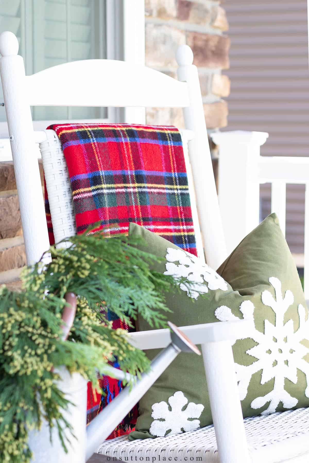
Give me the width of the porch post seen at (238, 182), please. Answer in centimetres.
13
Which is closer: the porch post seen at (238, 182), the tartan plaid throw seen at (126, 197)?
tartan plaid throw
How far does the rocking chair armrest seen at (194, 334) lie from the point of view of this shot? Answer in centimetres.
165
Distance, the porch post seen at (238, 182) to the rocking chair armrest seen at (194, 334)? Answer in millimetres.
1372
